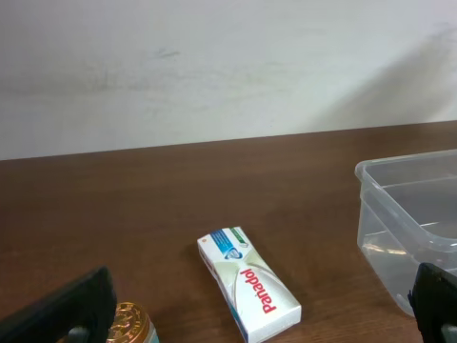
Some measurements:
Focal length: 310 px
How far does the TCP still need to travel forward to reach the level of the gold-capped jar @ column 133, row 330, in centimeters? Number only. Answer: 7.0
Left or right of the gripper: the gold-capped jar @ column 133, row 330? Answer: left
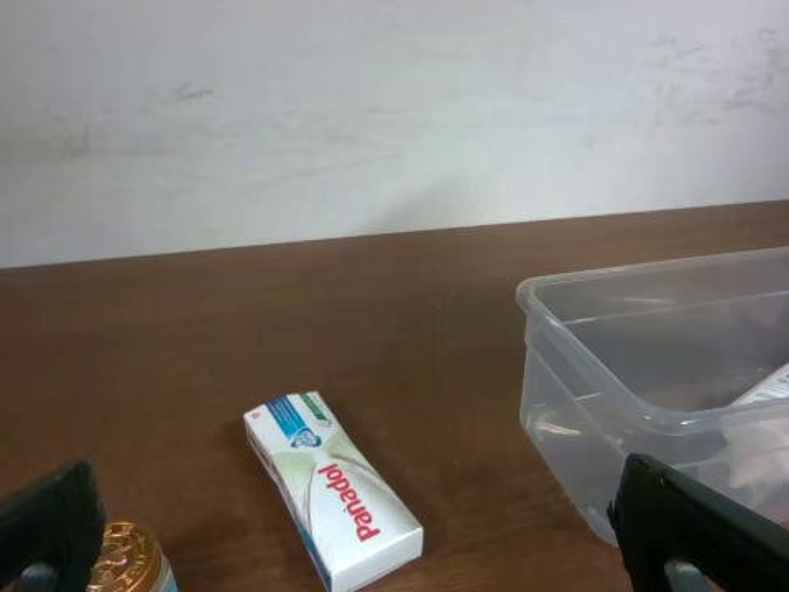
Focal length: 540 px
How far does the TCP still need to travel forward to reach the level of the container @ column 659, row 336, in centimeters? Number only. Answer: 24.2
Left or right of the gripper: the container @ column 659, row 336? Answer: right
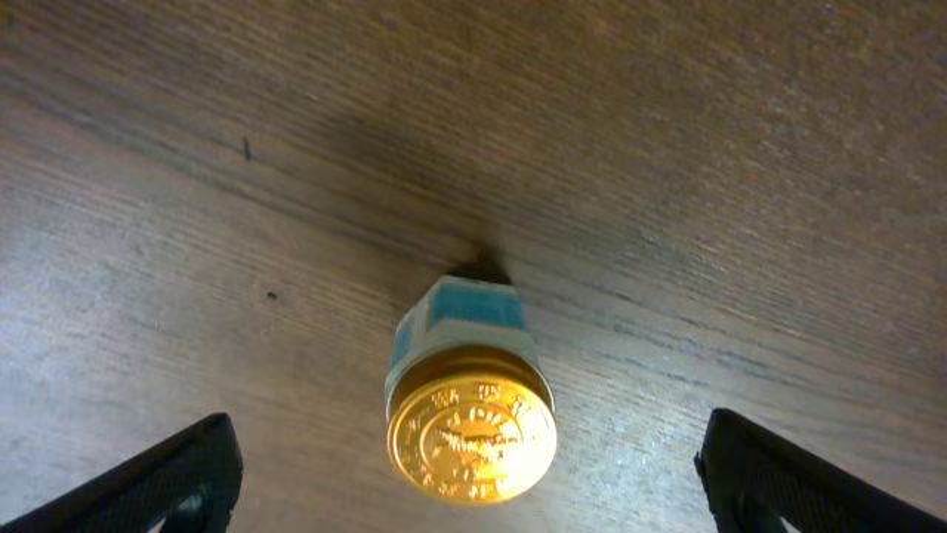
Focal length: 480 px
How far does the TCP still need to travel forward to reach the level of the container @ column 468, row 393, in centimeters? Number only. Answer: 0.9
